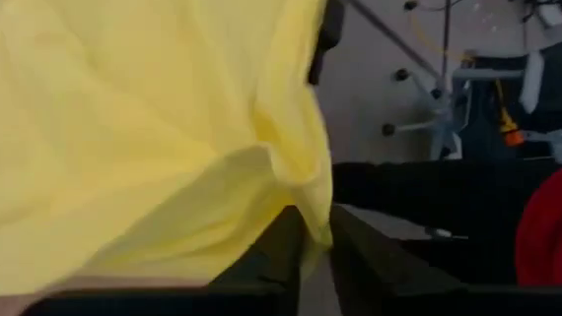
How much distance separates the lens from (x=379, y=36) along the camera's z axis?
1.84 metres

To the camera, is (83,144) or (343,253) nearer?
(343,253)

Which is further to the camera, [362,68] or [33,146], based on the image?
[362,68]

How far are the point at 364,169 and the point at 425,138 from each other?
1.33m

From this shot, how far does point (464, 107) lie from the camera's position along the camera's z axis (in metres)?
1.53

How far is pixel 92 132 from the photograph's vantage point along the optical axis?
0.20 metres

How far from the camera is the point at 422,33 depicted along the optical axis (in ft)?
7.00

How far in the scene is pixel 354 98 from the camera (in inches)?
65.10

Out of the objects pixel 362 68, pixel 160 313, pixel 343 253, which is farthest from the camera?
pixel 362 68

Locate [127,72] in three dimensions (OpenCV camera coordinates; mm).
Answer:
(-101, -56, 213)

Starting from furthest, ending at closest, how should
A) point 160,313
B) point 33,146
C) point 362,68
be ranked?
point 362,68 > point 33,146 > point 160,313

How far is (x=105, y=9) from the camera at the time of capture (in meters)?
0.21

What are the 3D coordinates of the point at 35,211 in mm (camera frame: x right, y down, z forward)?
(-136, 30, 179)

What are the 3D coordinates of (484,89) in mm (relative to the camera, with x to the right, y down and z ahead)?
(961, -325, 1473)

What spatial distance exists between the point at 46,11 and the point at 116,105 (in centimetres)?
6.6

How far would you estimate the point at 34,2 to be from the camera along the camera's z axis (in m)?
0.19

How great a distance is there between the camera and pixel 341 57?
1.62 m

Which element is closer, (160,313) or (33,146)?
(160,313)

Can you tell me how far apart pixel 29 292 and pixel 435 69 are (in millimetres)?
2438

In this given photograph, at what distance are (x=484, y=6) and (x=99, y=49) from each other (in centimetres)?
355.8

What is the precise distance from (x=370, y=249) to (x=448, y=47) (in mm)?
2709

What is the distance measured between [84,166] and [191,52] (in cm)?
10.3

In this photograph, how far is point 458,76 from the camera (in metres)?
1.50
